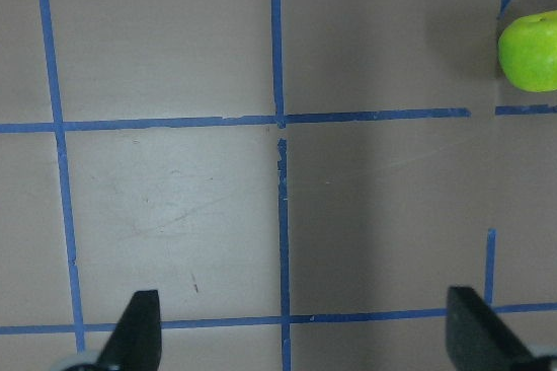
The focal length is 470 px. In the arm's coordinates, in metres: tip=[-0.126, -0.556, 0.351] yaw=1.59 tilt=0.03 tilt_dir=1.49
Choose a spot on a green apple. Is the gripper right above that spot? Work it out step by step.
Green apple: pixel (541, 47)
Where the gripper would land: (266, 144)
Offset right in the image: about 0.258 m
Offset up in the image: about 0.096 m
Image right, in the arm's axes = (cos(yaw), sin(yaw)) = (cos(1.59), sin(1.59)) = (-0.019, 1.000)
Image up, in the arm's axes = (-sin(yaw), cos(yaw)) = (-1.000, -0.019)
Move = offset right * image right + offset up * image up = 0.258 * (-0.019, 1.000) + 0.096 * (-1.000, -0.019) = (-0.101, 0.256) m
Goal = tip + move = (-0.126, -0.556) + (-0.101, 0.256) = (-0.227, -0.300) m
Length of the move = sqrt((-0.101)^2 + 0.256^2) = 0.275 m
Lined up (within 0.02 m)? 0.275 >= 0.02, so no
